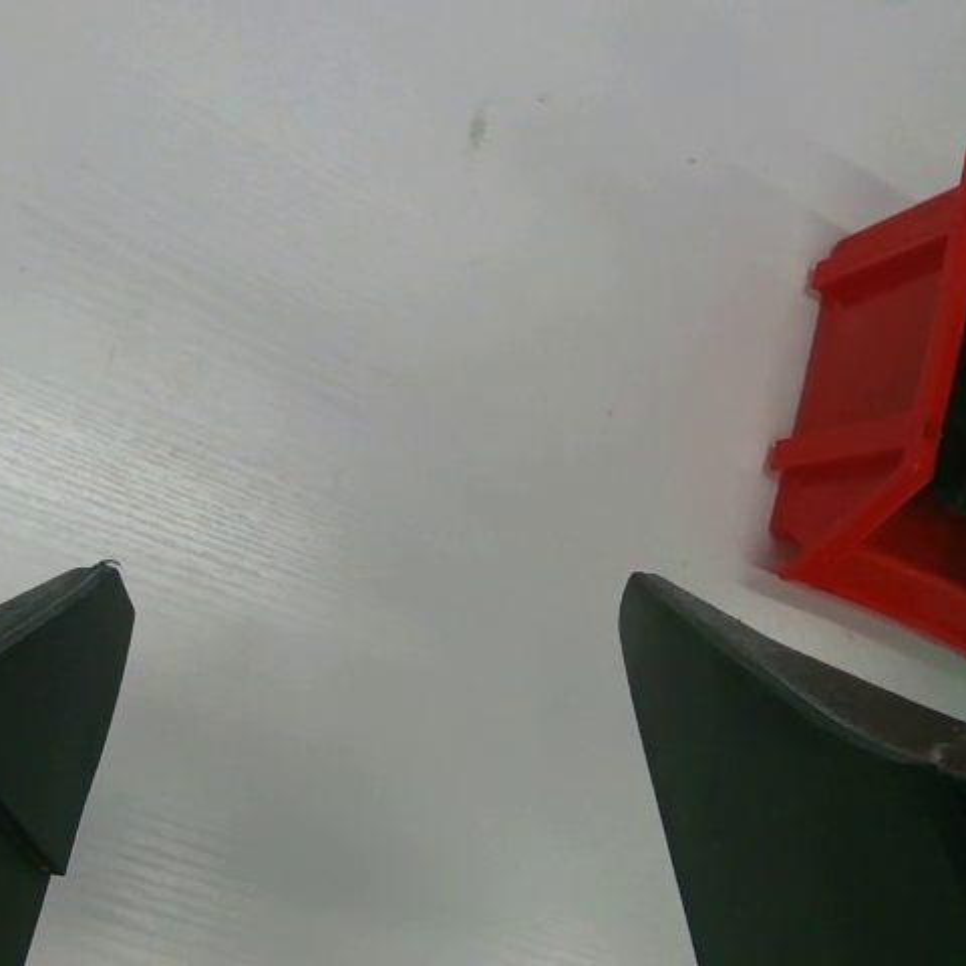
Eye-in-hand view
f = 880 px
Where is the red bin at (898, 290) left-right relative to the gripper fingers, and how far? right: 202 millimeters
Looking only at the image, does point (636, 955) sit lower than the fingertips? yes
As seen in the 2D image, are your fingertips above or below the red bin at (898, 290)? below
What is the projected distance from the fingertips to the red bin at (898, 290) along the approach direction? 202 millimeters
